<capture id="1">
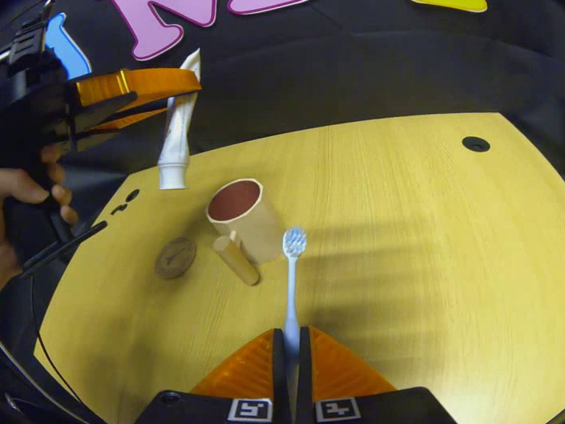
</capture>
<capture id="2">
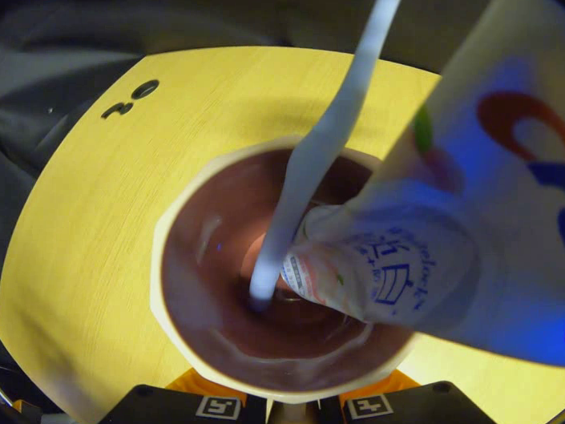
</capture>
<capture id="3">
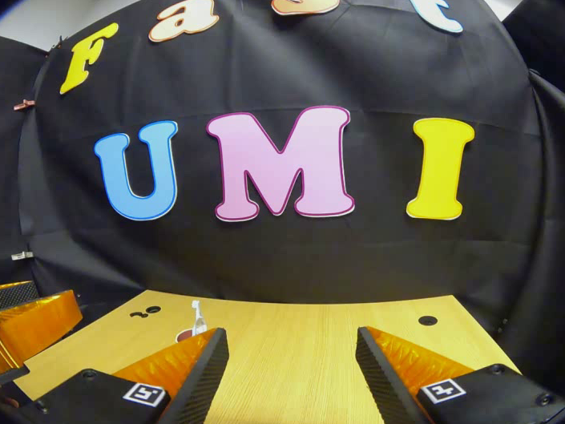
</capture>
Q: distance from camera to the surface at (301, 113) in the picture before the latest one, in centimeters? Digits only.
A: 27.3
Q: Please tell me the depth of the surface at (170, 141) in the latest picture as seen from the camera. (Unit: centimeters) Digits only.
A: 64.6
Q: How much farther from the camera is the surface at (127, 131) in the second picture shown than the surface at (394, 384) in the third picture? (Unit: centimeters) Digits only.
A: 23.4
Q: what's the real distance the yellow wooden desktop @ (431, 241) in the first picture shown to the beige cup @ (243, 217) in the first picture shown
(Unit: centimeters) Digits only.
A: 23.0
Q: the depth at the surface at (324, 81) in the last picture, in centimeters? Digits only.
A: 57.3
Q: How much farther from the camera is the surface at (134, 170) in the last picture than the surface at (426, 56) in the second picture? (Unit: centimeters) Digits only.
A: 43.7
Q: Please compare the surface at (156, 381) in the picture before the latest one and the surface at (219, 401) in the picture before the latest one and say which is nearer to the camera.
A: surface at (219, 401) in the picture before the latest one
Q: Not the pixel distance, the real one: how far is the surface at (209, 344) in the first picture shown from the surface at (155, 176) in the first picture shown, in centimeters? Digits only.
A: 59.6
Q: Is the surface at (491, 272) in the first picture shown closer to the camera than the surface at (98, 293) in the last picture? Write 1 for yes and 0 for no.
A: 1
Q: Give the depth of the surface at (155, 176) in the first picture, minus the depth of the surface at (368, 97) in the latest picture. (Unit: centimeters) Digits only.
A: 13.0
